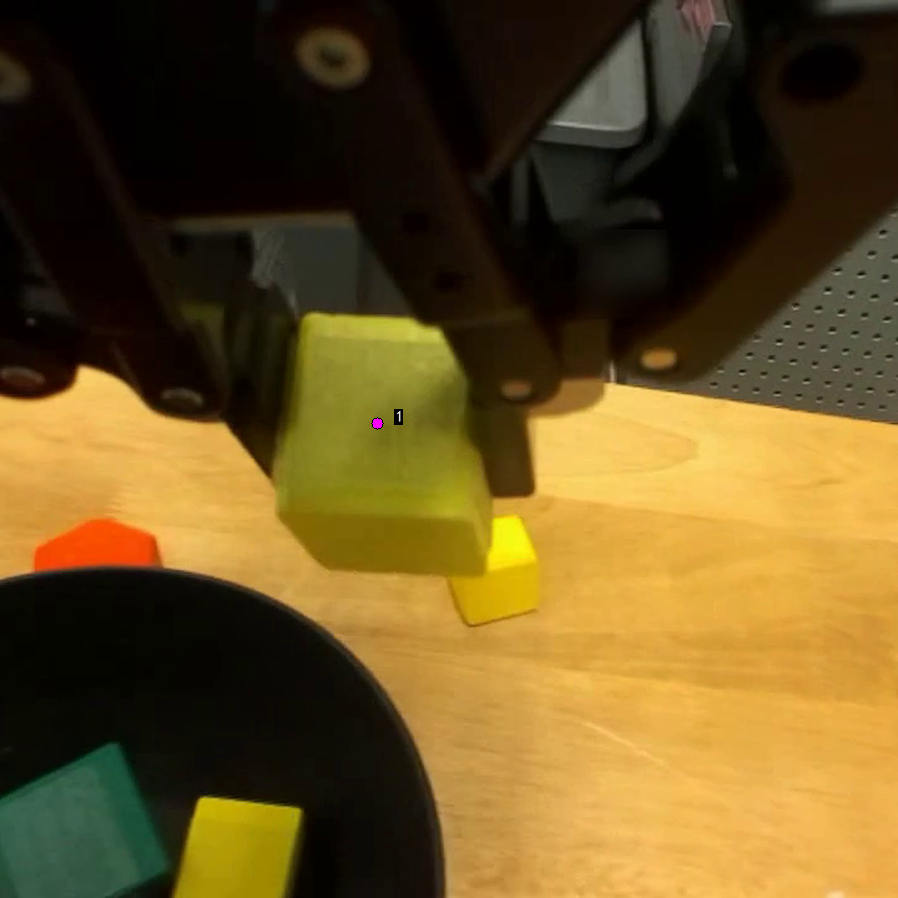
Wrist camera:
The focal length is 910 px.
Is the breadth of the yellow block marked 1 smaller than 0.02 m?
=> No
